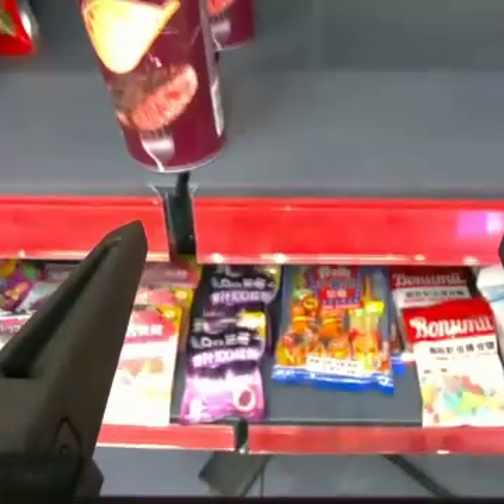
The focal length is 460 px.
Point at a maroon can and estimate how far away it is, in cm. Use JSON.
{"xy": [150, 39], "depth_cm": 23.1}
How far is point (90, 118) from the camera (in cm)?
32.5
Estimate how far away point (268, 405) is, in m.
0.61
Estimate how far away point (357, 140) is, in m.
0.31
